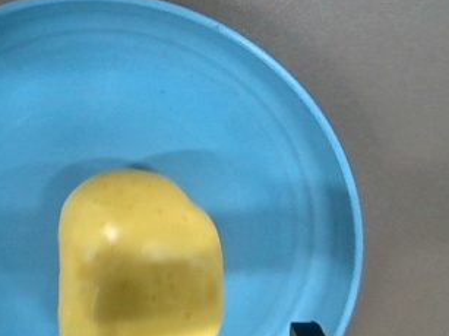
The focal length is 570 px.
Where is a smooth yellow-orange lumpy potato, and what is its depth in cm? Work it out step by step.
Position in the image: (139, 310)
Edges: (60, 290), (223, 290)
Apparent size = 223 - 60 = 163 px
True size ≈ 5.8 cm
Distance = focal length * true size / apparent size = 570 * 5.8 / 163 = 20.3 cm
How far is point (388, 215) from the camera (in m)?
0.232
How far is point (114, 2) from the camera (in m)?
0.198
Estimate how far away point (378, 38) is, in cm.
21.3
